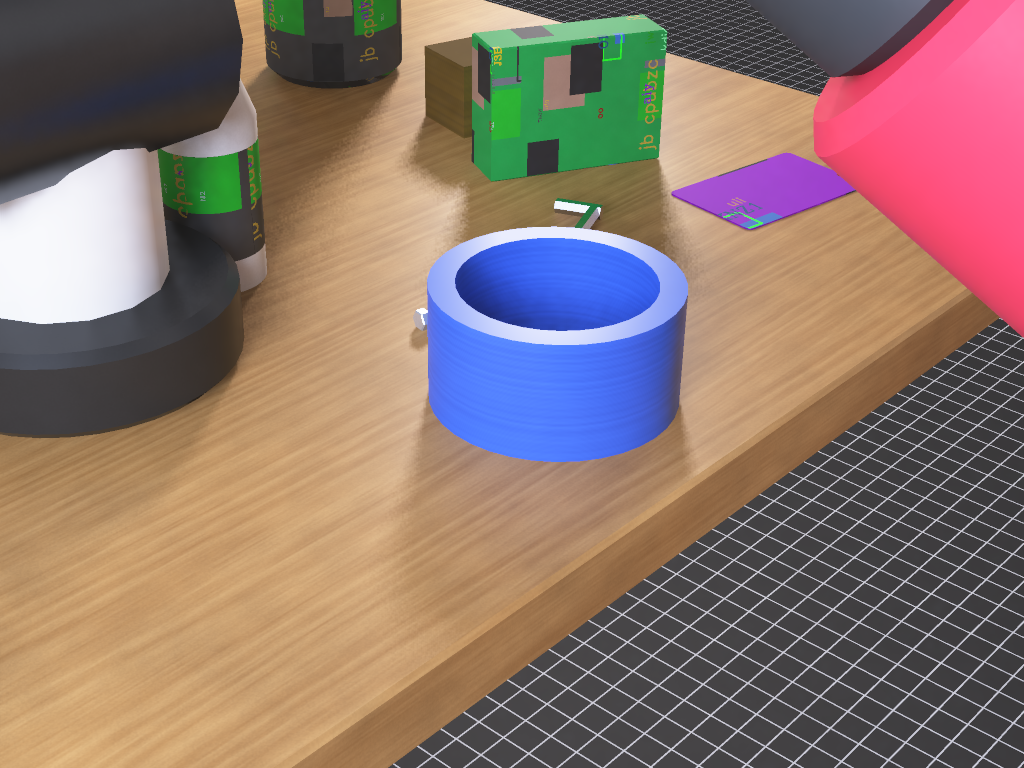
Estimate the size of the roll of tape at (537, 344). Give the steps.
Actual size ~ 9.3 cm
Opposite edges: (428, 344), (683, 344)
Size in the image = 683 - 428 = 255 px
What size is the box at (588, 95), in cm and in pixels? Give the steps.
Actual size ~ 9.7 cm
Opposite edges: (472, 108), (663, 87)
Size in the image = sqrt((663 - 472)**2 + (108 - 87)**2) = 192 px
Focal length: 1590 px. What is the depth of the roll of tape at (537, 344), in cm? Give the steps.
Distance from the camera = focal length * actual size / size in the image = 1590 * 9.3 / 255 = 58.0 cm
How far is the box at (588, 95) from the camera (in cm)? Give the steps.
Distance from the camera = focal length * actual size / size in the image = 1590 * 9.7 / 192 = 80.3 cm
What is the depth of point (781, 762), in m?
1.289
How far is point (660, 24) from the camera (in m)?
2.937
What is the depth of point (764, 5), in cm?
25.5
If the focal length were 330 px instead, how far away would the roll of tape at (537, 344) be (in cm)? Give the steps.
Distance from the camera = focal length * actual size / size in the image = 330 * 9.3 / 255 = 12.0 cm
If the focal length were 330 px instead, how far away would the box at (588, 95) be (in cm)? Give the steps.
Distance from the camera = focal length * actual size / size in the image = 330 * 9.7 / 192 = 16.7 cm
